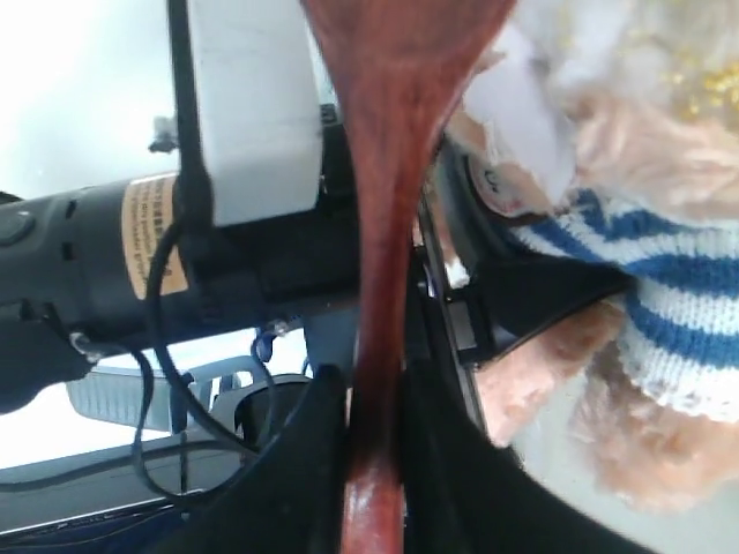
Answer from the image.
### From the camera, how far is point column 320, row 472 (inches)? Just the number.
3.1

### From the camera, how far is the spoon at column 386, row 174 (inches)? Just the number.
4.3

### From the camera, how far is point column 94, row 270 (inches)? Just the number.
6.4

